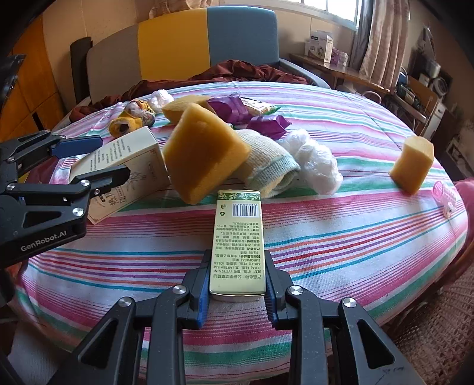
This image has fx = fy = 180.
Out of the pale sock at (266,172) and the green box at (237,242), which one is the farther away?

The pale sock is further away.

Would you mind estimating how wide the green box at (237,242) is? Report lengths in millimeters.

About 29 mm, judging by the image.

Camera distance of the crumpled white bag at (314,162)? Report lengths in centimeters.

15.6 cm.

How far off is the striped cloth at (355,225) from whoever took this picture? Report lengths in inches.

Close to 5.9 in.

